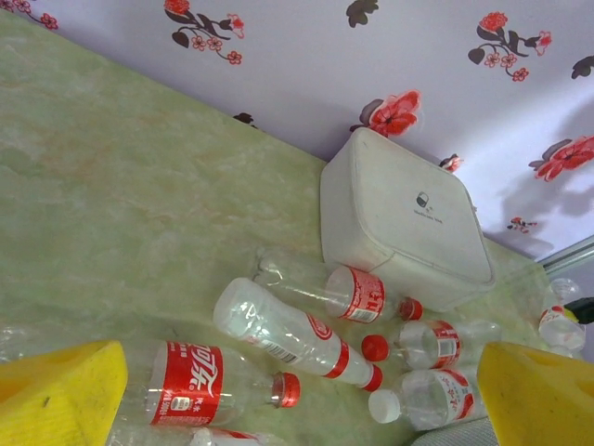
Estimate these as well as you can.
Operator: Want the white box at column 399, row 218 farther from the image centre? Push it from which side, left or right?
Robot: left
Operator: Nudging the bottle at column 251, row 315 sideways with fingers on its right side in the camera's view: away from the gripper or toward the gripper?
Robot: away from the gripper
